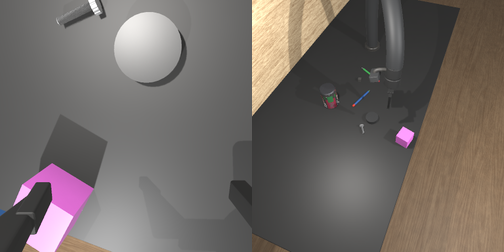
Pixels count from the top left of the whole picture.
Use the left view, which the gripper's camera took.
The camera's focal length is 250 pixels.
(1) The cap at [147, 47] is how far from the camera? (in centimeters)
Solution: 21.5
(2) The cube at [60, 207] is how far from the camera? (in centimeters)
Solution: 22.5
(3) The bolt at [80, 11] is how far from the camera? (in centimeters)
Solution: 22.7
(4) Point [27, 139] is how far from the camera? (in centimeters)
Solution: 28.2
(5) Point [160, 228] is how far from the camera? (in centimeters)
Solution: 27.0
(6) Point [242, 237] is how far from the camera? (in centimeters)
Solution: 25.3
